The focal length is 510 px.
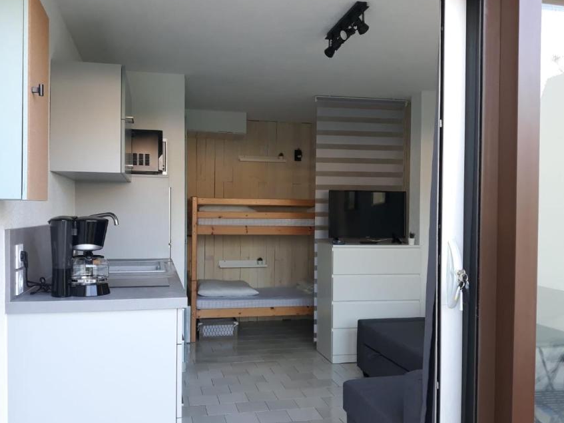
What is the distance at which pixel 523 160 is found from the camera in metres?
1.40

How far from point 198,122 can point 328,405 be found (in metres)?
3.45

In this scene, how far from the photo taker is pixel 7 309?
179 centimetres

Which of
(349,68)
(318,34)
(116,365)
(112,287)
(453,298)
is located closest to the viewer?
(453,298)

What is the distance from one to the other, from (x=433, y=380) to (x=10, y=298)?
1.49 meters

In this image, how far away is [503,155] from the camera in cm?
146

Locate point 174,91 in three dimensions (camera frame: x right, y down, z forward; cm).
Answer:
(-90, -101, 430)

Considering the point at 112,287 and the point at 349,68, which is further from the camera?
the point at 349,68

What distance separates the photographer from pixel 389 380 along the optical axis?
2.54 m

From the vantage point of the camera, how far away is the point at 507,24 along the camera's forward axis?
1.45 meters

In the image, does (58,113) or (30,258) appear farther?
(58,113)

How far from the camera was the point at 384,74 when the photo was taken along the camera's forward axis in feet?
13.8

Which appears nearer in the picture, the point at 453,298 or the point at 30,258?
the point at 453,298

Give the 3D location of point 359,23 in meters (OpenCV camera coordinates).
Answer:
(0.44, -1.07, 2.93)

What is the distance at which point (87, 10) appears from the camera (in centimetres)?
302

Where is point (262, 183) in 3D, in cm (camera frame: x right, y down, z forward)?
(-24, -35, 642)

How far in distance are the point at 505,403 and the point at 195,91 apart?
4.08 meters

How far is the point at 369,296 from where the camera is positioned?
175 inches

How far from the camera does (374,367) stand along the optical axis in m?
3.86

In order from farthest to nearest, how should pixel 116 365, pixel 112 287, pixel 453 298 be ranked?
pixel 112 287
pixel 116 365
pixel 453 298

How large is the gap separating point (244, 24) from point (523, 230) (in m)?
2.35

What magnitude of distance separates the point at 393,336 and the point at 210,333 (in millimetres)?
2181

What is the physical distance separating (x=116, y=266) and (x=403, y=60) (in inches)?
101
